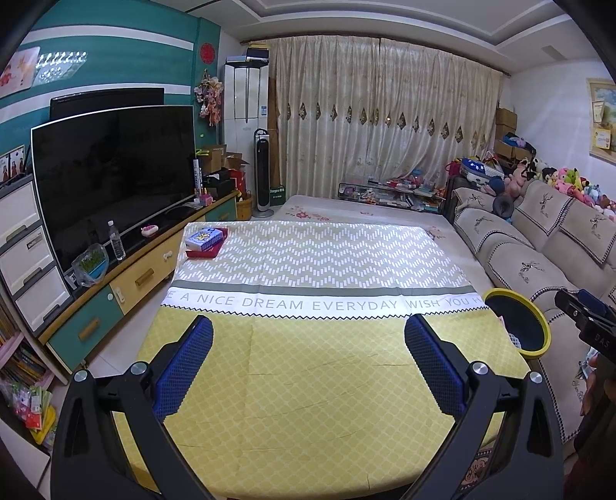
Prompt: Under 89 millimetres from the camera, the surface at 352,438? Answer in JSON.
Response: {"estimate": false}

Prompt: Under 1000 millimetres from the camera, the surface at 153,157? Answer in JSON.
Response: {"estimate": false}

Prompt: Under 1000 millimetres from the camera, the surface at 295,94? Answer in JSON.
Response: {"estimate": false}

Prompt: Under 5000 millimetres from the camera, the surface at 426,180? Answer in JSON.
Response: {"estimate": true}

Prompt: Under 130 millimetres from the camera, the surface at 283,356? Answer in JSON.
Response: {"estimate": false}

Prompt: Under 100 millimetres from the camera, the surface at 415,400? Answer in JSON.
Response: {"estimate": false}

